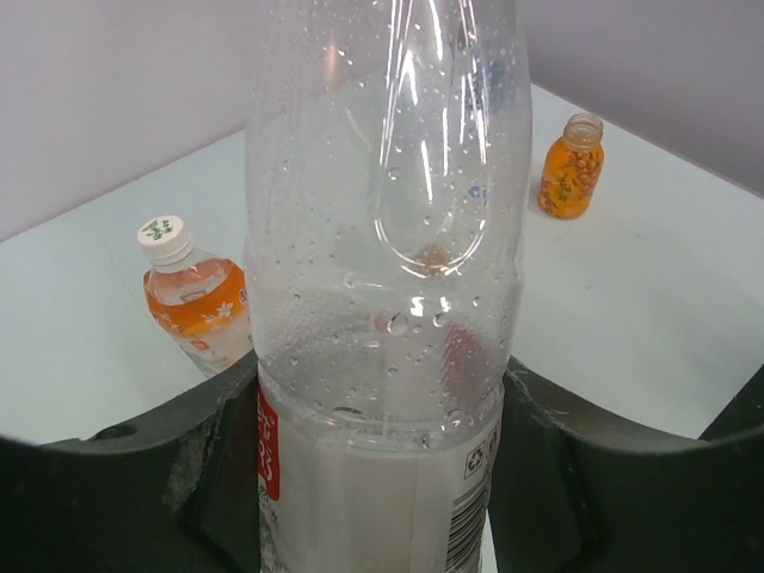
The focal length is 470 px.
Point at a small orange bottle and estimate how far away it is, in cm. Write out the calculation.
Position in the image: (577, 155)
Endpoints: (556, 217), (590, 114)
Apparent size = √((590 − 556)² + (217 − 114)²) = 108 px
True size ≈ 12.1 cm
Depth = focal length × true size ÷ apparent size = 470 × 12.1 ÷ 108 = 52.7 cm
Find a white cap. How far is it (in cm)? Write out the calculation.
Position in the image: (165, 239)
Endpoints: (143, 251), (187, 229)
Apparent size = √((187 − 143)² + (251 − 229)²) = 49 px
True size ≈ 2.9 cm
Depth = focal length × true size ÷ apparent size = 470 × 2.9 ÷ 49 = 27.8 cm
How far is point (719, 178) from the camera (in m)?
0.61
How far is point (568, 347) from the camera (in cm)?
46.7
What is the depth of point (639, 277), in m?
0.52
